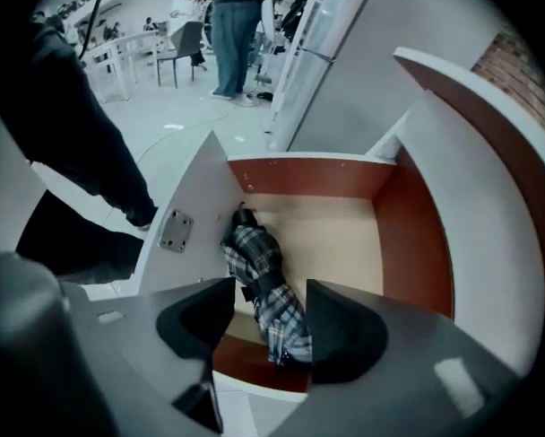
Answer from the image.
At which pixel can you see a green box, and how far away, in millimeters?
no green box in this image
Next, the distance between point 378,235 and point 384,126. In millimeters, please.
approximately 543 millimeters
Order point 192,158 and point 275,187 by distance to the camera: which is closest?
point 192,158
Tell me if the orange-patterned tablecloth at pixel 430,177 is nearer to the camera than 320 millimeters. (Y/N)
no orange-patterned tablecloth visible
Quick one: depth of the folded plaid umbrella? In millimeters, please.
approximately 181 millimeters
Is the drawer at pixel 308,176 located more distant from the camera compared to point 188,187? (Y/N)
Y
